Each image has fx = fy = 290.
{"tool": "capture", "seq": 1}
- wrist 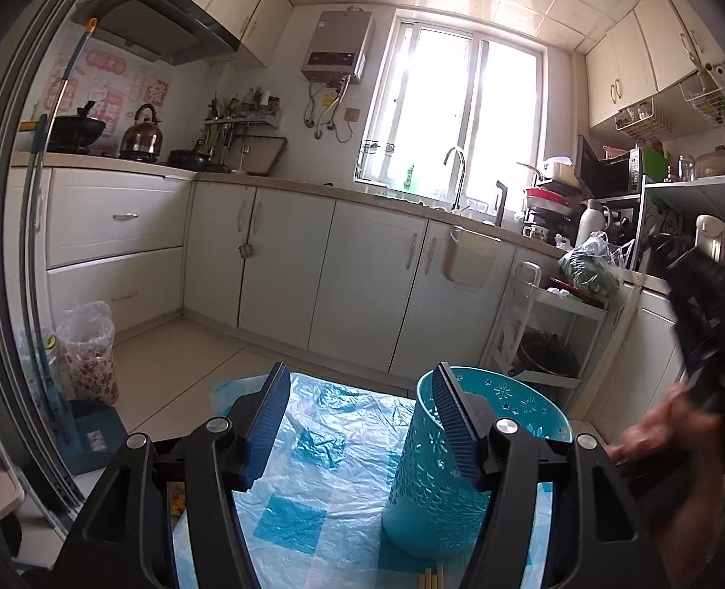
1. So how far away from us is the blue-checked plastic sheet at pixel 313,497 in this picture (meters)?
0.231 m
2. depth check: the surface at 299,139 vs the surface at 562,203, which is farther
The surface at 299,139
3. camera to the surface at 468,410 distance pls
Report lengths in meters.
0.084 m
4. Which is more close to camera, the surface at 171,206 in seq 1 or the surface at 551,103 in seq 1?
The surface at 171,206 in seq 1
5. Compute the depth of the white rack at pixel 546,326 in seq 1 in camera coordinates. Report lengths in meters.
1.010 m
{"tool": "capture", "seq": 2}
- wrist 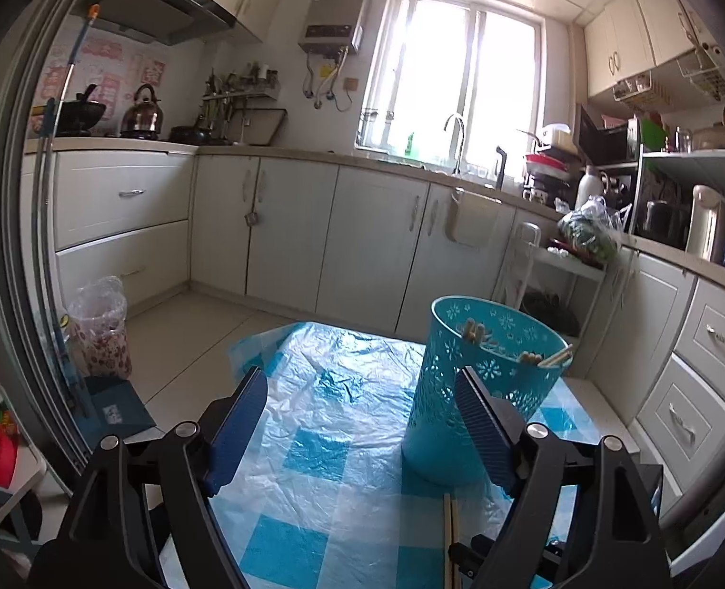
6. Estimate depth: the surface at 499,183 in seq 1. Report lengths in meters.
1.318 m
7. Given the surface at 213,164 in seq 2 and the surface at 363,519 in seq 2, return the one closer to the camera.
The surface at 363,519 in seq 2
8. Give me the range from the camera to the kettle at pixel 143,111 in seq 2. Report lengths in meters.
0.892 m
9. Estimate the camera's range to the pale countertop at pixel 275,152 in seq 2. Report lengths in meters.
1.102 m
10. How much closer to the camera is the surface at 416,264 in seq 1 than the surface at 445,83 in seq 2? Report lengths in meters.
0.302 m
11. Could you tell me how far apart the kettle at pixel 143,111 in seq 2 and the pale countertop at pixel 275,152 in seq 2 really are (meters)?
0.763 m
